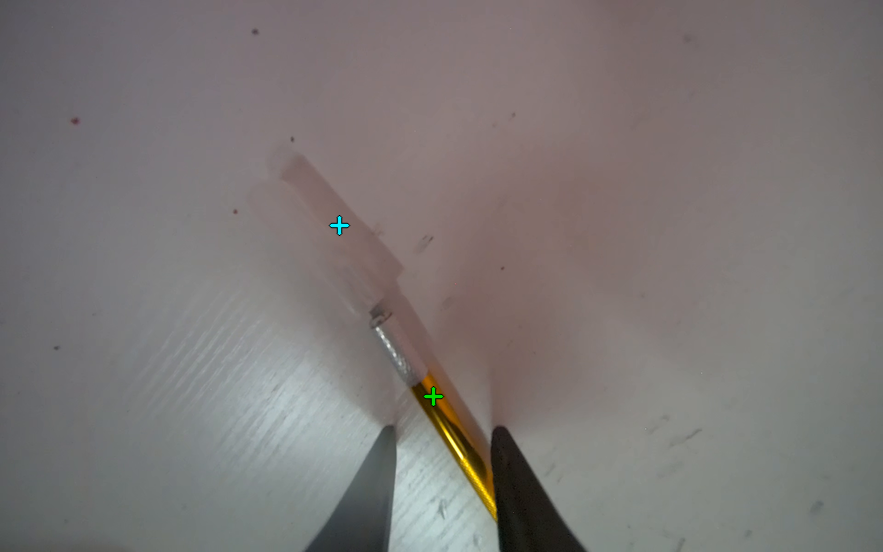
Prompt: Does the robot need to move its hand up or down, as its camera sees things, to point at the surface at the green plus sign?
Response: up

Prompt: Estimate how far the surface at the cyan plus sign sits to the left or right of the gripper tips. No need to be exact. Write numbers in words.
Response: left three centimetres

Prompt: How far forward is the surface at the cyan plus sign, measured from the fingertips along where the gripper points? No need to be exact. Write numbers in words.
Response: two centimetres

